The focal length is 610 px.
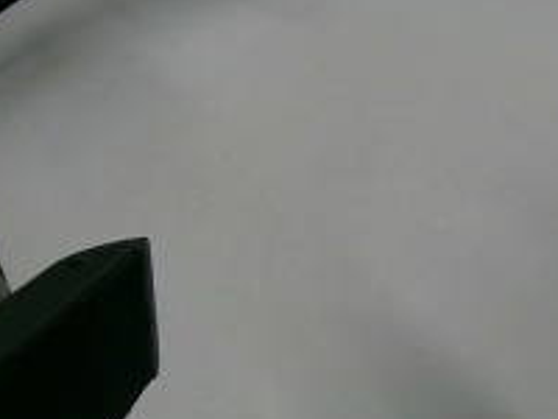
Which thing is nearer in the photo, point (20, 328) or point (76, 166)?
point (20, 328)

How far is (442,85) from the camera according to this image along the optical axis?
0.245 m

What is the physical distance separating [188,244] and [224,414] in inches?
3.20

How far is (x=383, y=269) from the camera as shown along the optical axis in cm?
20.0

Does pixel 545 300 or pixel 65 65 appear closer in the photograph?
pixel 545 300

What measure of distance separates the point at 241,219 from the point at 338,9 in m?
0.138

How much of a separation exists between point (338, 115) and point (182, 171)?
0.258 feet

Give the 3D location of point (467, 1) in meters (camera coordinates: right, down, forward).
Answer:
(0.088, -0.097, 0.273)

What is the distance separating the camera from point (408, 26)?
0.282m

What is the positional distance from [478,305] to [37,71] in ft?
1.231

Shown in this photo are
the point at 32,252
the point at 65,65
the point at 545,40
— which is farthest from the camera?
the point at 65,65

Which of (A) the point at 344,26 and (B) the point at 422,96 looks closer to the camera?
(B) the point at 422,96

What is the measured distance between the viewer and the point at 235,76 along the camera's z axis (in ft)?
1.064

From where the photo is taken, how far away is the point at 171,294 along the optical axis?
0.795ft

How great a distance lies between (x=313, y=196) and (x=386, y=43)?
0.092 m

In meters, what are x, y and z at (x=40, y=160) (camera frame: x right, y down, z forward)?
(-0.130, -0.027, 0.364)

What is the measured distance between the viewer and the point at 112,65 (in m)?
0.400

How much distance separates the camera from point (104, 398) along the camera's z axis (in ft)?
0.277

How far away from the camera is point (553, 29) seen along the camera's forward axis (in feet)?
0.765

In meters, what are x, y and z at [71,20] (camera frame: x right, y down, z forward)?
(-0.153, -0.142, 0.487)

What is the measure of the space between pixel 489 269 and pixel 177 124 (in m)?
0.193

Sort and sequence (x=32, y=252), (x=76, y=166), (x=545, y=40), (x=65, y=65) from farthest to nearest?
(x=65, y=65) → (x=76, y=166) → (x=32, y=252) → (x=545, y=40)

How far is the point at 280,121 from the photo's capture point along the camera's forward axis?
0.281m
